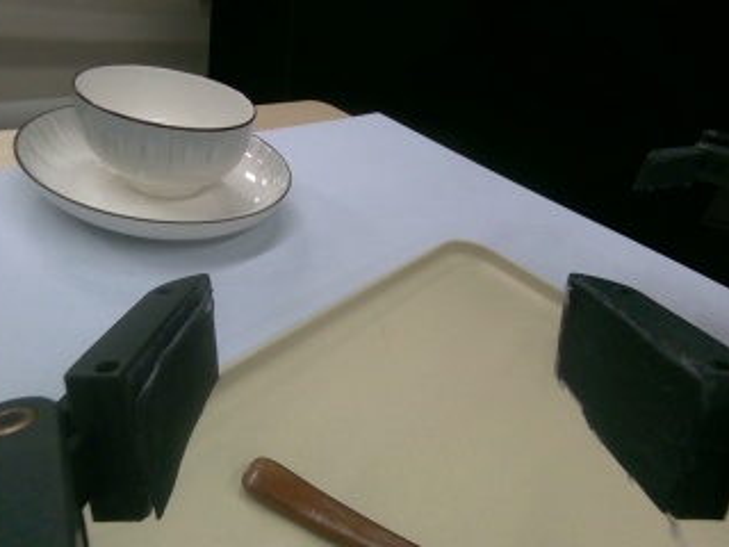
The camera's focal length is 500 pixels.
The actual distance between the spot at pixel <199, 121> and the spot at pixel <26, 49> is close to 135.8 cm.
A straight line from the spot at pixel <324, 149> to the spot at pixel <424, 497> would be 38.2 cm long.
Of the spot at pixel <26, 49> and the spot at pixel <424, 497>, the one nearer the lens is the spot at pixel <424, 497>.
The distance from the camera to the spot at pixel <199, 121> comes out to 36.9 cm.
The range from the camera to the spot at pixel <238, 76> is 146.4 cm.
